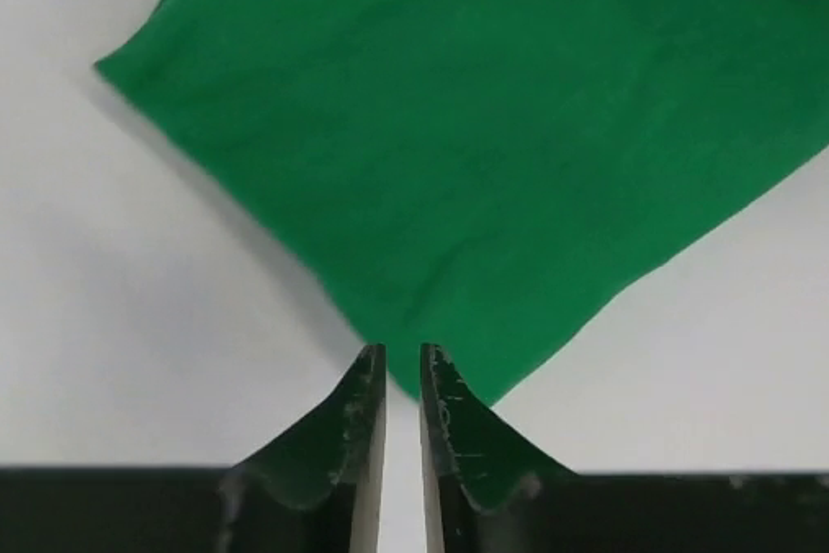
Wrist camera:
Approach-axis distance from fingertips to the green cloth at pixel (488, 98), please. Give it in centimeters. Around 13.2cm
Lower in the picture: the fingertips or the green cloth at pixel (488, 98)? The fingertips
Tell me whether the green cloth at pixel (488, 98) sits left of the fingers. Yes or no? No
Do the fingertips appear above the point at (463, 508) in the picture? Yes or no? Yes
